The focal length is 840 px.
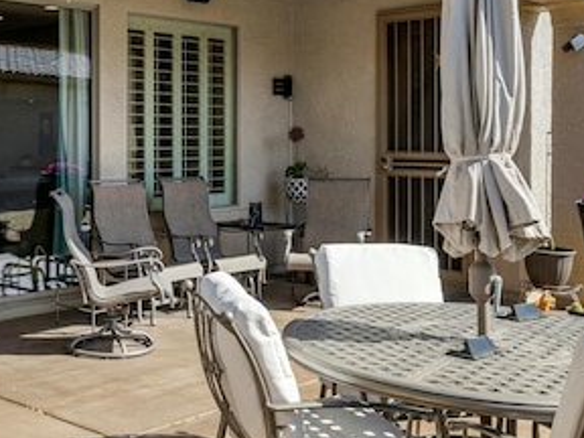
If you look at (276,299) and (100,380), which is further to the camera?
(276,299)

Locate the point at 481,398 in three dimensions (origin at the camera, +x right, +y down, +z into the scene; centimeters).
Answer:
(54, 51, 261)

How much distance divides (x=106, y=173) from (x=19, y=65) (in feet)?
4.07

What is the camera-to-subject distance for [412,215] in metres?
8.80

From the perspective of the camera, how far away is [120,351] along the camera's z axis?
567 cm

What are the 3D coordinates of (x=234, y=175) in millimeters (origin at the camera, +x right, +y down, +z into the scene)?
(-610, -457, 8841)

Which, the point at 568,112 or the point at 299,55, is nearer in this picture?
the point at 568,112

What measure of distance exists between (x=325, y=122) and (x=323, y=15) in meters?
1.16

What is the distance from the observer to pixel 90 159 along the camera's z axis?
7395mm

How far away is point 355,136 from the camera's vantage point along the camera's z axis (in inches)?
352

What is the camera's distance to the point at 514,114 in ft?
10.9

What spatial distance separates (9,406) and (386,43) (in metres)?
5.60

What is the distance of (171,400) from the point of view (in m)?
4.75

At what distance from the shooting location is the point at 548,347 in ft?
10.7

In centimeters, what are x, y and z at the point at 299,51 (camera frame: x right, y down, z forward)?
(7, -184, 929)

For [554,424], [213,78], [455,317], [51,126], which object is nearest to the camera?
[554,424]

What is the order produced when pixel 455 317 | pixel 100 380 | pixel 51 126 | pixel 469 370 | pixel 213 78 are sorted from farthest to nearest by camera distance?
pixel 213 78
pixel 51 126
pixel 100 380
pixel 455 317
pixel 469 370

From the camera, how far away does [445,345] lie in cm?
322

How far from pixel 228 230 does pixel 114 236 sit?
1.28 m

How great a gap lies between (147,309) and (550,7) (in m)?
4.34

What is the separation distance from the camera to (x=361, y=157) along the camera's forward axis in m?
8.93

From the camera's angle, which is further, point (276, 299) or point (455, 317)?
point (276, 299)

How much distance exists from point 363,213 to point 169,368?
343 cm
